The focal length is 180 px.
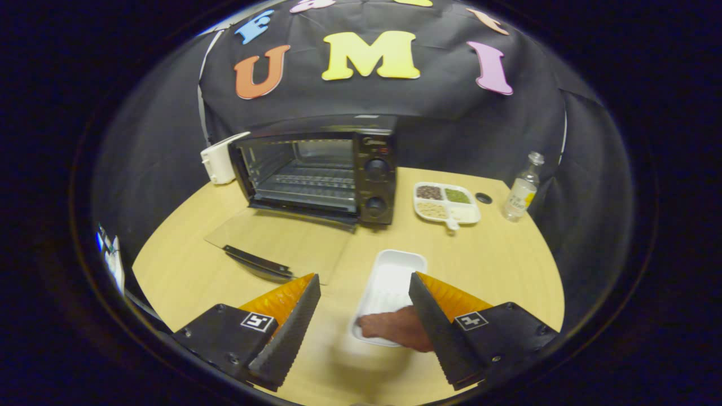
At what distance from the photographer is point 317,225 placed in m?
0.360

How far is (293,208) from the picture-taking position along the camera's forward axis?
1.214ft

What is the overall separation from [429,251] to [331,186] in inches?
10.46

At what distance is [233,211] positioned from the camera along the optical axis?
39.5 cm

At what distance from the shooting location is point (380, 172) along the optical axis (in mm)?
259

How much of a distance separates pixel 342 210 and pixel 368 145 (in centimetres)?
16.0

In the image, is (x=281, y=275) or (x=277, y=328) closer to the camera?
(x=277, y=328)

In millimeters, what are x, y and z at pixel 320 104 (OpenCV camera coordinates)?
(-172, -437, 561)

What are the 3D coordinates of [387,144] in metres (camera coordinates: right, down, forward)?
(0.030, -0.097, 0.235)

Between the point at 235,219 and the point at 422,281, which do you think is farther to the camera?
the point at 235,219

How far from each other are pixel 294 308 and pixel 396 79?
706 mm

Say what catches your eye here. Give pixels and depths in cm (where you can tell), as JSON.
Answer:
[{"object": "black toaster oven", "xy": [321, 172], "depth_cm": 47.5}, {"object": "clear glass bottle", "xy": [522, 189]}, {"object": "white divided dish", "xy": [445, 204], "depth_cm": 39.4}, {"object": "white box", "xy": [220, 159], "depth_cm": 45.2}, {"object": "small black cap", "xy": [483, 198], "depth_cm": 42.9}, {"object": "wooden table", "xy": [496, 265], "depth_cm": 24.9}]

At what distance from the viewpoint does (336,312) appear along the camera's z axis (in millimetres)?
199

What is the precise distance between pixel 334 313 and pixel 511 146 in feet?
2.722

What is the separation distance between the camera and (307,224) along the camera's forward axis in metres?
0.359

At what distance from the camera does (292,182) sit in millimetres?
424

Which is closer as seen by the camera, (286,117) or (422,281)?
(422,281)

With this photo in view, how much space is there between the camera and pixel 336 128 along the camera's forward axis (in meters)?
0.259
